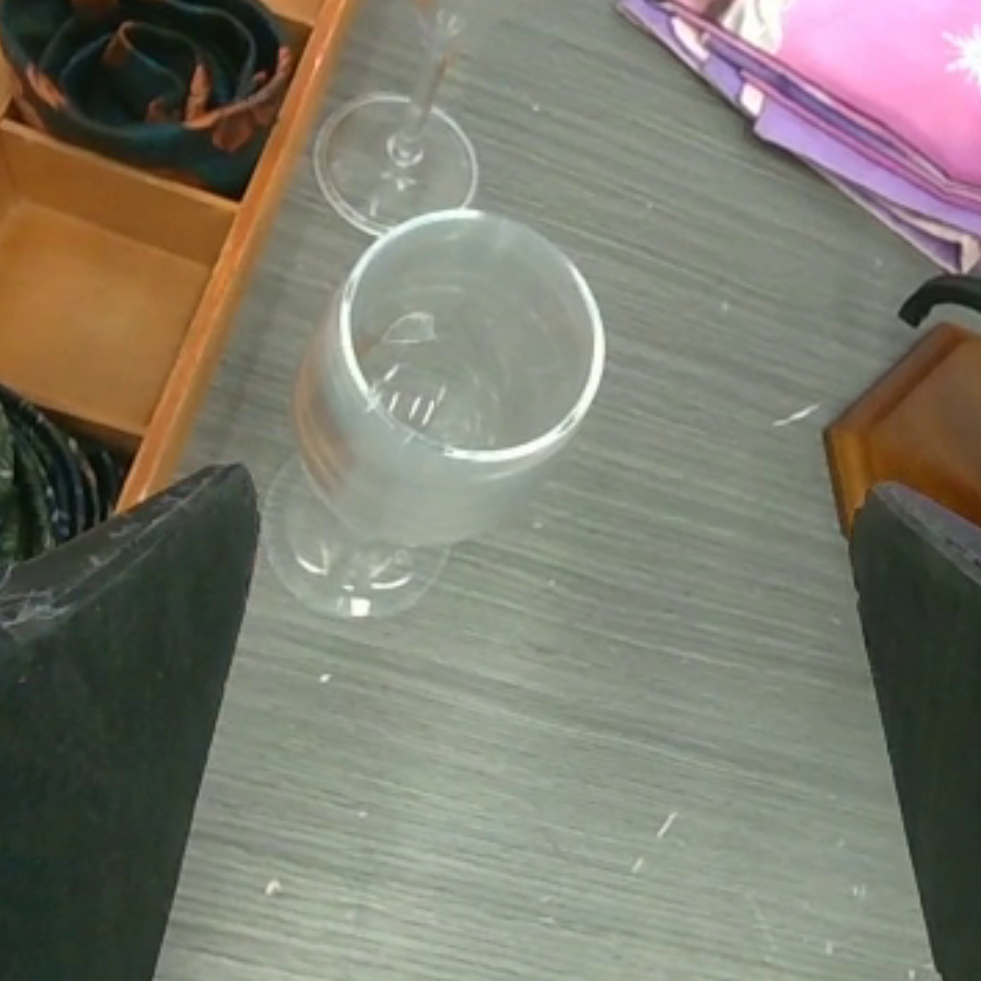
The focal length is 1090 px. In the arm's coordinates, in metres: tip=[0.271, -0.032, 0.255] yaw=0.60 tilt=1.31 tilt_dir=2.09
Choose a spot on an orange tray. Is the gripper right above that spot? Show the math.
Orange tray: pixel (70, 299)
Where the gripper would land: (335, 705)
Error right in the image ≈ -0.105 m
Error up in the image ≈ 0.133 m
Image right, in the arm's axes = (cos(yaw), sin(yaw)) = (cos(0.60), sin(0.60)) = (0.825, 0.565)
Image up, in the arm's axes = (-sin(yaw), cos(yaw)) = (-0.565, 0.825)
Move = error right × image right + error up × image up = -0.105 × (0.825, 0.565) + 0.133 × (-0.565, 0.825) = (-0.162, 0.050) m
New position = tip + move = (0.271, -0.032) + (-0.162, 0.050) = (0.109, 0.018) m
Length of the move = √((-0.162)² + 0.050²) = 0.170 m
Lined up (within 0.02 m)? 0.170 ≥ 0.02, so no
